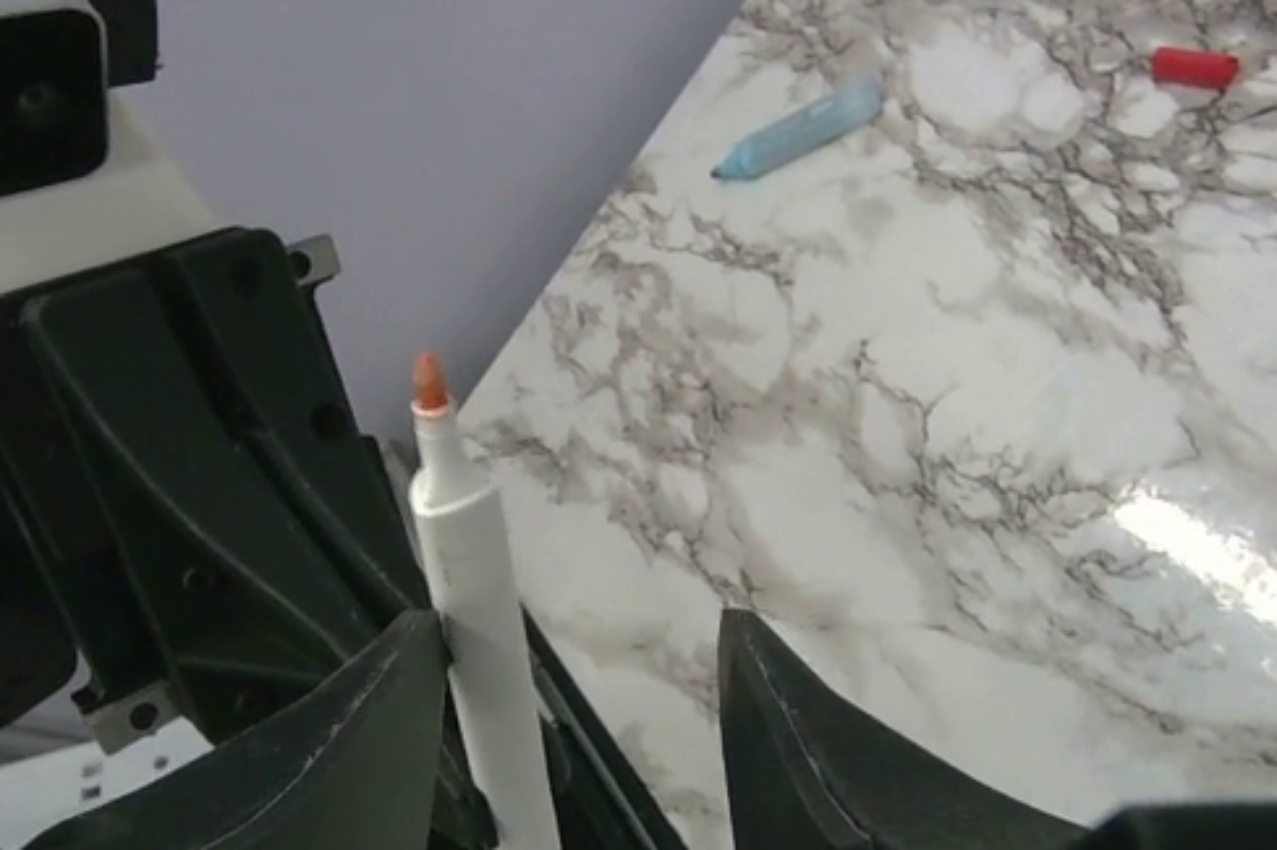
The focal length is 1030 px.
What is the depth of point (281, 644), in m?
0.195
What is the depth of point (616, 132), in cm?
66.7
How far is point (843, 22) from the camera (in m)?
0.558
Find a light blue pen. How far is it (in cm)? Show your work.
Location: (838, 113)
Opposite edges: (712, 176), (883, 90)
Size in the image = √((883 − 712)² + (176 − 90)²) = 191 px
True size ≈ 10.2 cm
Distance from the camera = focal length × true size ÷ size in the image = 1030 × 10.2 ÷ 191 = 55.0 cm
